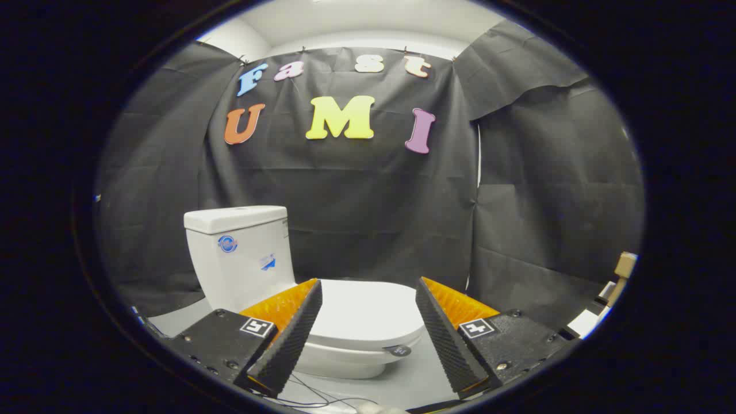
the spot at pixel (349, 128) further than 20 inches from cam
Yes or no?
Yes
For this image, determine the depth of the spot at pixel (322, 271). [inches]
46.2 inches
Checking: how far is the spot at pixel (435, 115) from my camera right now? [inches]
38.6 inches
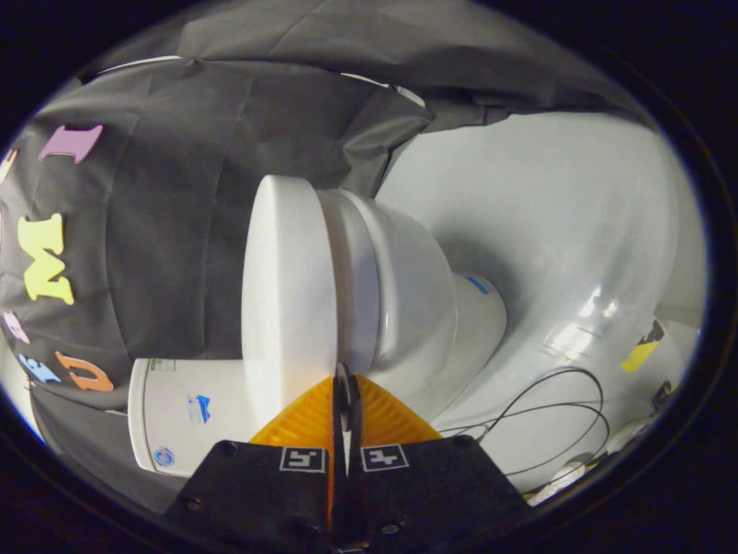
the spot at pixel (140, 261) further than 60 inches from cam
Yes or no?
No
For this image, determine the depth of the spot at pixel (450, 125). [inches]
23.6 inches
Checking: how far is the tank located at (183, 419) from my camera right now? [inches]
11.9 inches
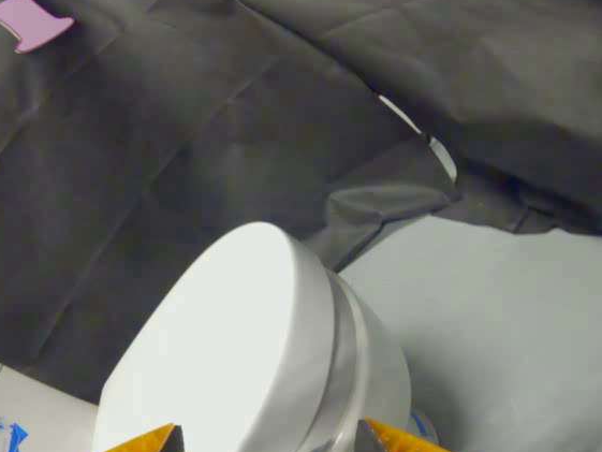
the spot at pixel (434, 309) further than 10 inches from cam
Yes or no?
Yes
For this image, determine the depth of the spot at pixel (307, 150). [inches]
40.1 inches
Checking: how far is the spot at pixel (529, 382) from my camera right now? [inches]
15.3 inches
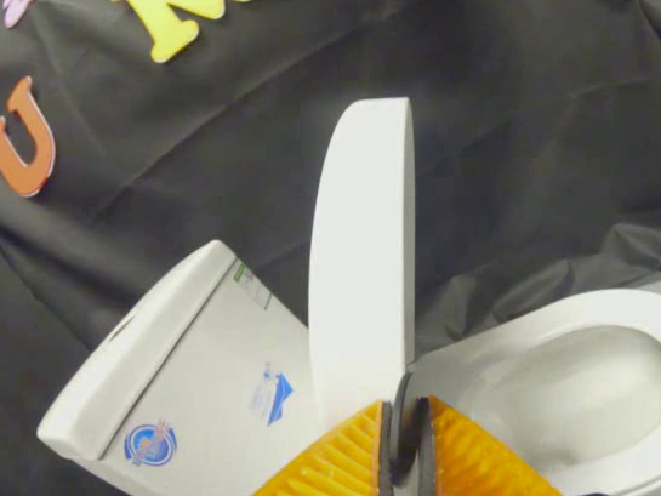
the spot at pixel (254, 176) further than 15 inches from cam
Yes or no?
Yes
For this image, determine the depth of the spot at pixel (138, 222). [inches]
38.8 inches
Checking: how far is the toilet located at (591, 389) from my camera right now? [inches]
16.1 inches
